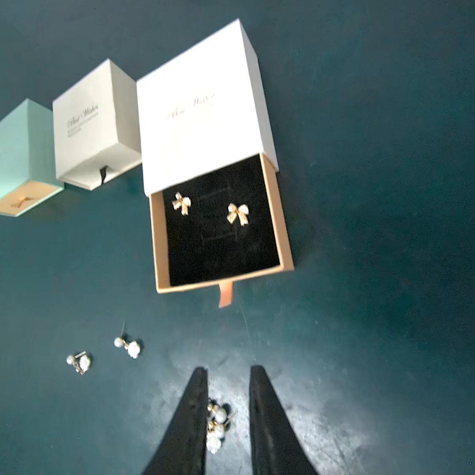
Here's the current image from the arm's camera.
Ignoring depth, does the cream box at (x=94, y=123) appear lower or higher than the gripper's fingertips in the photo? higher
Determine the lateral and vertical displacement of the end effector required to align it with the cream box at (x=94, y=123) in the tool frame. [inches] 4.5 left / 2.6 up
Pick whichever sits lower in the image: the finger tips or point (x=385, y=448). point (x=385, y=448)
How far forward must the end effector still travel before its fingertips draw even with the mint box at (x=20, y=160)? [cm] 22.1
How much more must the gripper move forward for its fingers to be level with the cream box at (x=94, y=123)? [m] 0.191
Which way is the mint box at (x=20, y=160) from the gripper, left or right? left
